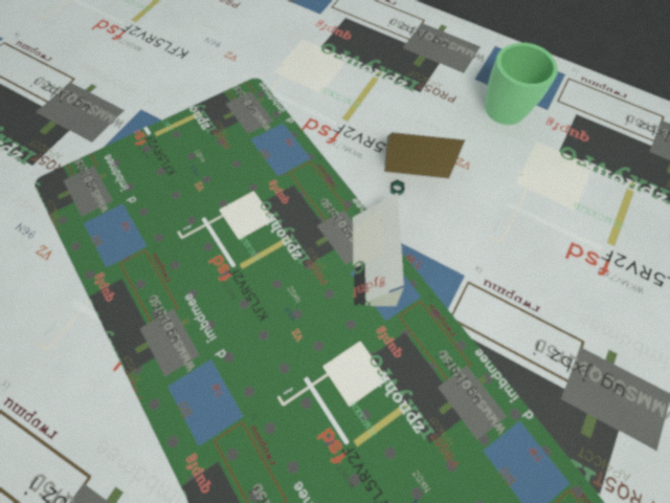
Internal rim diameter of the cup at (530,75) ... 5 cm
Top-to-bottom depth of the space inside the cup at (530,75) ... 5 cm
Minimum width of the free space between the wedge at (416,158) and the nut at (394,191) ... 1 cm
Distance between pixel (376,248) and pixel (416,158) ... 10 cm
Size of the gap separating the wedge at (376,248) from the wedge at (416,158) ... 5 cm
